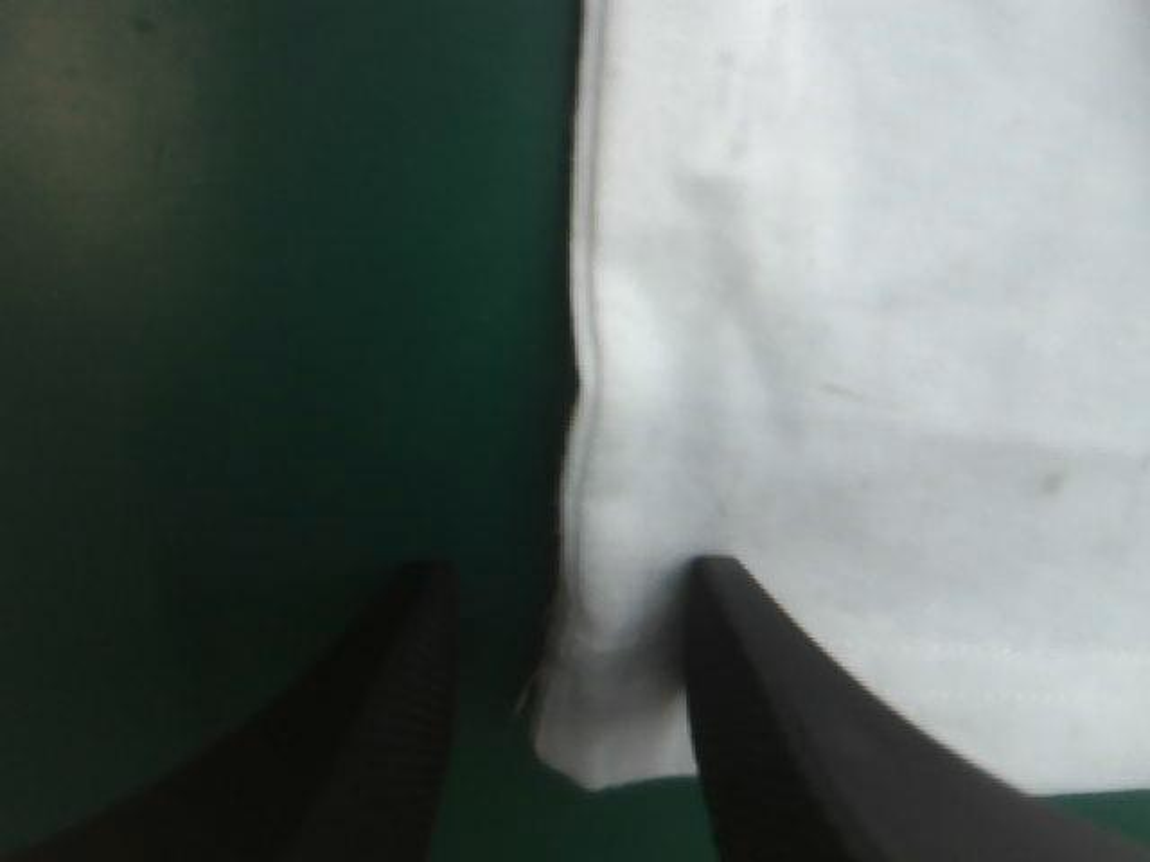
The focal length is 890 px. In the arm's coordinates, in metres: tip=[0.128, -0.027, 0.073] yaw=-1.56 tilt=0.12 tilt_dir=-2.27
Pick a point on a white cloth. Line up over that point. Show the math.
White cloth: at (863, 360)
Going straight down, the gripper lands at: (579, 616)
Gap right in the picture ~ 0.036 m
Gap up in the picture ~ 0.035 m
Picture right, in the arm's axes = (cos(yaw), sin(yaw)) = (cos(-1.56), sin(-1.56)) = (0.011, -1.000)
Picture up, in the arm's axes = (-sin(yaw), cos(yaw)) = (1.000, 0.011)
Move = gap right * picture right + gap up * picture up = 0.036 * (0.011, -1.000) + 0.035 * (1.000, 0.011) = (0.035, -0.036) m
New position = tip + move = (0.128, -0.027) + (0.035, -0.036) = (0.163, -0.063) m
Length of the move = sqrt(0.035**2 + (-0.036)**2) = 0.050 m
Lined up before moving (within 0.02 m)? 0.050 >= 0.02, so no
